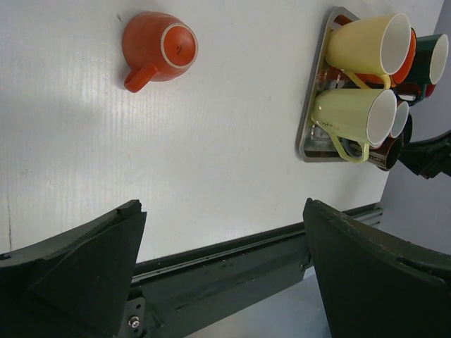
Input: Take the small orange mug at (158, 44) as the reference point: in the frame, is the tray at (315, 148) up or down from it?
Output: down
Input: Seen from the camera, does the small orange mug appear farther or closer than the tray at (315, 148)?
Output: closer
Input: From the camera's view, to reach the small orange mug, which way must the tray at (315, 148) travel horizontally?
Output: left
